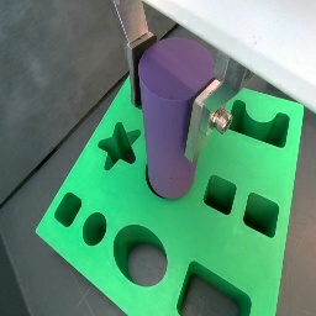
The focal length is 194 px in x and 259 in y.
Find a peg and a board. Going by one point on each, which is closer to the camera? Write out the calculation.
Peg: pixel (168, 125), depth ≈ 12.9 cm
Board: pixel (245, 253), depth ≈ 16.7 cm
Comparison: 12.9 < 16.7
Closer: peg
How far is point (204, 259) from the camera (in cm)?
17.0
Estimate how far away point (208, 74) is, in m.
0.126
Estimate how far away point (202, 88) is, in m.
0.122
